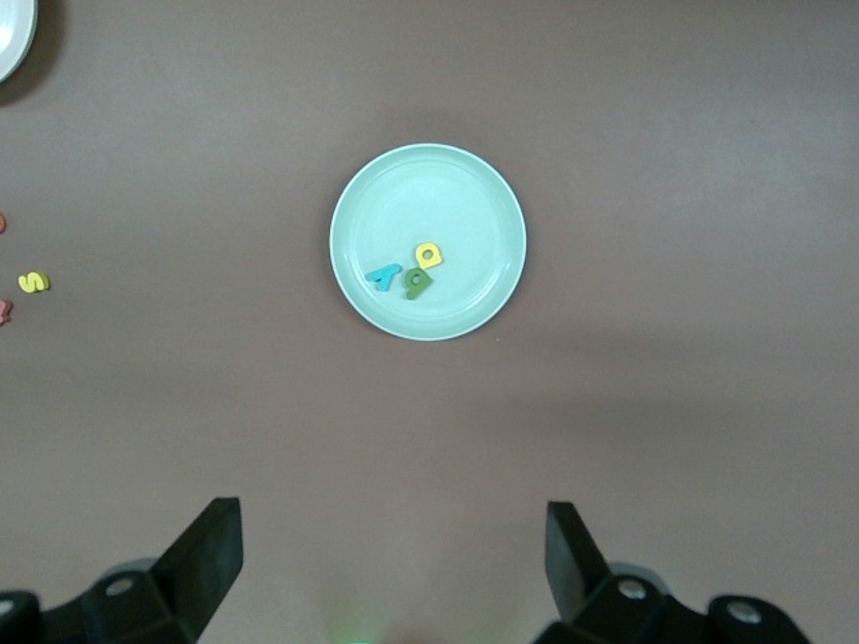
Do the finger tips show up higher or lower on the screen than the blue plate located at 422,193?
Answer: lower
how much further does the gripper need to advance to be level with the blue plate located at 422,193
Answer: 38.8 cm
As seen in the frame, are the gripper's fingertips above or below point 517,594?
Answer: above
